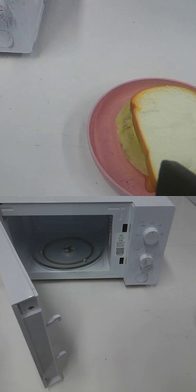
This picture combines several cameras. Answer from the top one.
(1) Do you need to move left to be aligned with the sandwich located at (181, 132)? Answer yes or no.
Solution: no
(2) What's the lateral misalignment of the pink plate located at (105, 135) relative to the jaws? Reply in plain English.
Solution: Roughly 53 mm to the right for the pink plate located at (105, 135).
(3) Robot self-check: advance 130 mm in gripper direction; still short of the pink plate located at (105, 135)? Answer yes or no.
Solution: yes
